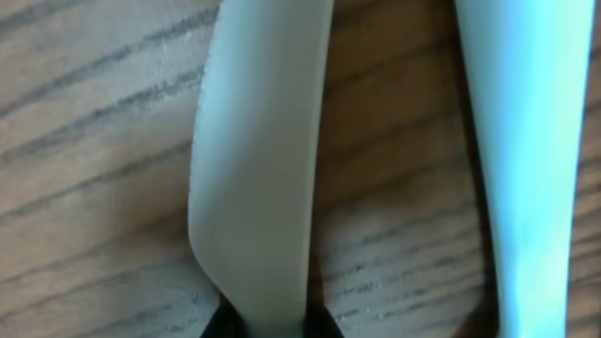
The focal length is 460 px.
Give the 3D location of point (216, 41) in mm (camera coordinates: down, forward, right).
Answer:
(-21, 74, -14)

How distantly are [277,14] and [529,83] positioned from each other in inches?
1.69

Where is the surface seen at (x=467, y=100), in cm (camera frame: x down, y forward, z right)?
(-1.2, 8.2, 2.9)

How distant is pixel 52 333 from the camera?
94 millimetres

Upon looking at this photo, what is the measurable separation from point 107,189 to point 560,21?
0.08 metres

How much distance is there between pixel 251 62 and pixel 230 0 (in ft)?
0.03

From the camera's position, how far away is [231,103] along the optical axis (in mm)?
76

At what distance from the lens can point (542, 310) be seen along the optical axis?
94 mm

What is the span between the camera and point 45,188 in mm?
82

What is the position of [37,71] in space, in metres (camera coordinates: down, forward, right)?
(-0.017, 0.074, -0.045)

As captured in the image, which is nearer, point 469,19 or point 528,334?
point 469,19

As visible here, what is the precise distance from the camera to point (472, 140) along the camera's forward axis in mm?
85

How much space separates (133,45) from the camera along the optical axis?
74mm

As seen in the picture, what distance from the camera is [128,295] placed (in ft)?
0.30

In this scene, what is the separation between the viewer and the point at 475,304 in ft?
0.32

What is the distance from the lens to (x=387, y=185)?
0.09m

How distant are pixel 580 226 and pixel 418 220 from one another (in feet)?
0.11

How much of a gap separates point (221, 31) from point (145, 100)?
18mm
